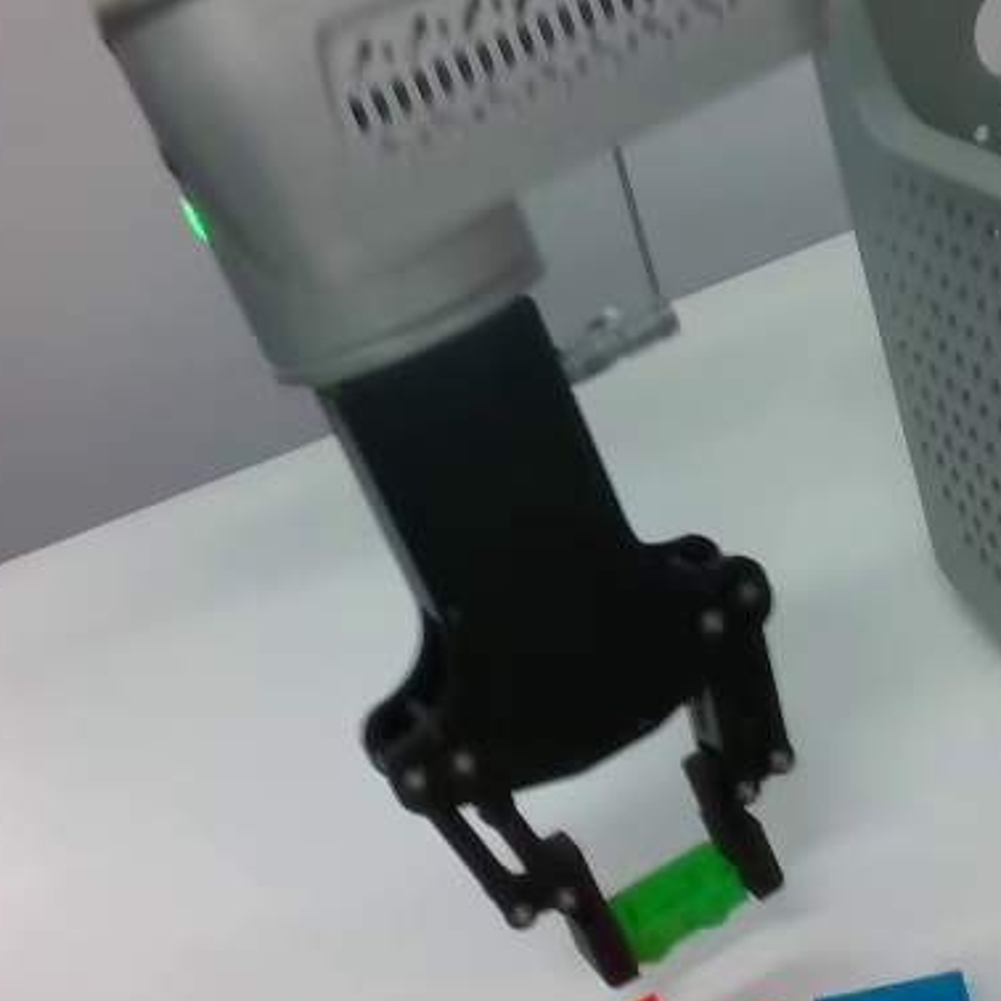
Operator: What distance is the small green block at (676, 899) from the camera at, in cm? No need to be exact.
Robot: about 36 cm
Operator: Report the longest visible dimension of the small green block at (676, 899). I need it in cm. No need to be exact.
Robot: about 3 cm
